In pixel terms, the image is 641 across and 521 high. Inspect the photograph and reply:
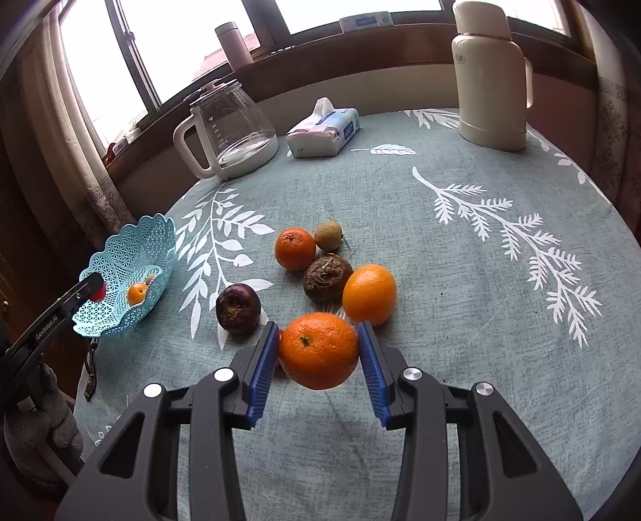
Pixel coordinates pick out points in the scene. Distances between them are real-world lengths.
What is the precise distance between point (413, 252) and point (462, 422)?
0.521ft

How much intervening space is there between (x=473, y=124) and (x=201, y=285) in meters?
0.449

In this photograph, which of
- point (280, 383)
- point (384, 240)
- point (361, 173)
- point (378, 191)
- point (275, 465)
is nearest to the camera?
point (275, 465)

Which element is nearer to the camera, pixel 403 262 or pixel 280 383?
pixel 280 383

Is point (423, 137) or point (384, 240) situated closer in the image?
point (384, 240)

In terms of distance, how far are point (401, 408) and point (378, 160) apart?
0.322 m

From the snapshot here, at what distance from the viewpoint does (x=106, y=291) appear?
11.43 inches

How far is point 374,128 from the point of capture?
41.9 centimetres

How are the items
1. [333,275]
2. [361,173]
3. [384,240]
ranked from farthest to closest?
[361,173] → [384,240] → [333,275]

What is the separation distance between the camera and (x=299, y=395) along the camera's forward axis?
151 millimetres

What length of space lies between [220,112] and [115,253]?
32.2cm

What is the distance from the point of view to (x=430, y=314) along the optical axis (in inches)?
6.43

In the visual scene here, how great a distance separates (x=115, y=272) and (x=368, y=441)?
42.9 cm

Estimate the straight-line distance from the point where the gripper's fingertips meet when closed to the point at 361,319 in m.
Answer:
0.041

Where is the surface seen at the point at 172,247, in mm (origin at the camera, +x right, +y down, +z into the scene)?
(-203, -25, 300)

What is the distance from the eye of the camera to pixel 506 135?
0.252 m

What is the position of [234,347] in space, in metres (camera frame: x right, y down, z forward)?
(-0.072, 0.071, 0.196)

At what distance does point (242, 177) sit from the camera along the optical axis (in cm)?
44.5

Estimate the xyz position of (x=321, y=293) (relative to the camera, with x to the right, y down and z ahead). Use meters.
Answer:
(0.002, 0.022, 0.190)

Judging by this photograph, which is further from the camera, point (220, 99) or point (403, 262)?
point (220, 99)

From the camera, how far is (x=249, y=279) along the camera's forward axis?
24.6 centimetres

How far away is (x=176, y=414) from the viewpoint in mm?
61

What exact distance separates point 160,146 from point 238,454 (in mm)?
910

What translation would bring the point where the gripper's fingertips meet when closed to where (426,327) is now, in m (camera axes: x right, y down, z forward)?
(0.075, 0.008, 0.028)

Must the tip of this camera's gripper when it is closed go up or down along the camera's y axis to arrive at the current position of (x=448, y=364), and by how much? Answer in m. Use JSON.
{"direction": "down", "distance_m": 0.028}

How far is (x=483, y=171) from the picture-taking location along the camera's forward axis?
0.242 m

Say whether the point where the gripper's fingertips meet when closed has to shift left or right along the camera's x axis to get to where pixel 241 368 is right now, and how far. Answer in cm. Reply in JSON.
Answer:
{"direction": "left", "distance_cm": 3.0}
